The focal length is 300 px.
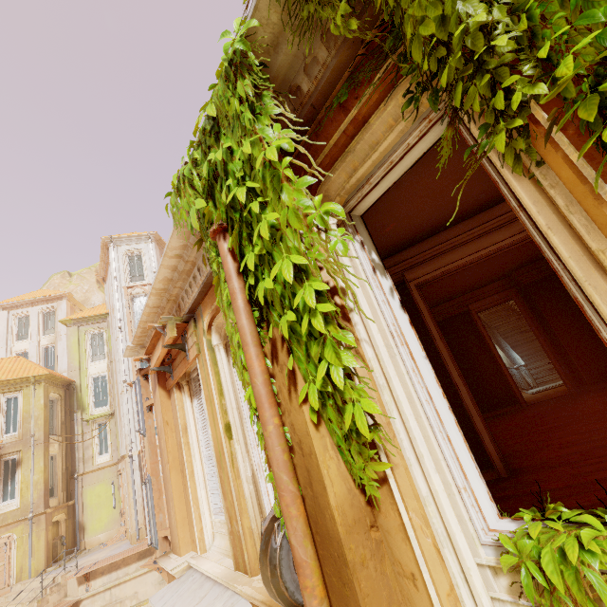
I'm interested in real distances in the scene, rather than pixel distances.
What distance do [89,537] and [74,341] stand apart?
14.2 m

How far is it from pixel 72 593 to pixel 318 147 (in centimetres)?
2223

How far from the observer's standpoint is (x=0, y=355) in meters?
28.4

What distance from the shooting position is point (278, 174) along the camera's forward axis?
233cm

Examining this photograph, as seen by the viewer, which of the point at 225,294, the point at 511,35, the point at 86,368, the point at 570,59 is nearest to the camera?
the point at 570,59

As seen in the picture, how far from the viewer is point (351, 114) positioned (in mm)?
2318

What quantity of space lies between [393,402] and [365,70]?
2.43 meters

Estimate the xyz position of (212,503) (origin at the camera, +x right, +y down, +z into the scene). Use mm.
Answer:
(-1686, 3716, 5648)

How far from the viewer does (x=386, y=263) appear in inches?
224

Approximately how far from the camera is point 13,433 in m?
19.3

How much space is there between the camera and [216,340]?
4930 mm

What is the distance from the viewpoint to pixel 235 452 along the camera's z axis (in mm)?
4383

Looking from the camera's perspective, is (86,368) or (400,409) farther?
(86,368)

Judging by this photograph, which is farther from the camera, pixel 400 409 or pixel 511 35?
pixel 400 409

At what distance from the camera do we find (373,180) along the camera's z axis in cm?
254

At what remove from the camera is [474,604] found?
185 centimetres

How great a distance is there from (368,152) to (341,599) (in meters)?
3.24

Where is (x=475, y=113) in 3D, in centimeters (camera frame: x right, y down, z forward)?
(100, -110, 176)

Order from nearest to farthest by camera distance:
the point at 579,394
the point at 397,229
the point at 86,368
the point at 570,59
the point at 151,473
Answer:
1. the point at 570,59
2. the point at 397,229
3. the point at 151,473
4. the point at 579,394
5. the point at 86,368

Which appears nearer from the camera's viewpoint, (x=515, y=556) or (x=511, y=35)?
(x=511, y=35)

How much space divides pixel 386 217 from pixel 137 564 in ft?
66.2

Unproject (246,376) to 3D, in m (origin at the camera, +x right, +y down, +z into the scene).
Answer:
(-0.51, 0.64, 2.69)

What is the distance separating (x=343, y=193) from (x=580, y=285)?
1.80m
